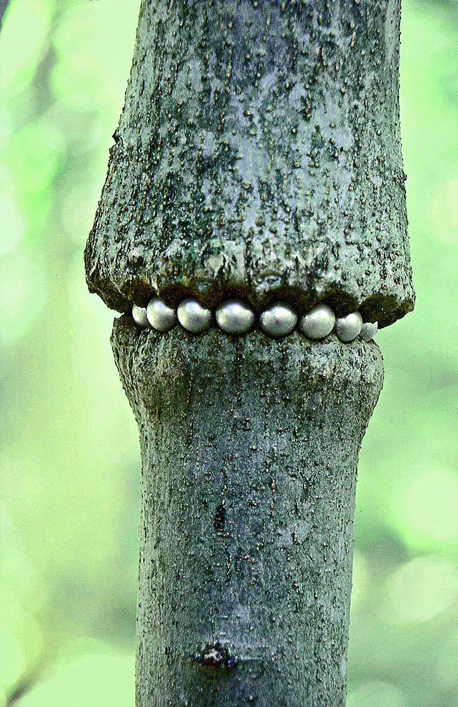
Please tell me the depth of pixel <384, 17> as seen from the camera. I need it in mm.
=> 313 mm
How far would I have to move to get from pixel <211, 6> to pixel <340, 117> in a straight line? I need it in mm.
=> 43 mm
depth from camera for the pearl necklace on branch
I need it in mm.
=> 298 mm
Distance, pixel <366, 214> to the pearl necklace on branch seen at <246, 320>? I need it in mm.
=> 42 mm
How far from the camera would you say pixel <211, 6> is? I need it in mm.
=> 303 mm
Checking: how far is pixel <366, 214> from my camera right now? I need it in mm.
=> 304 mm
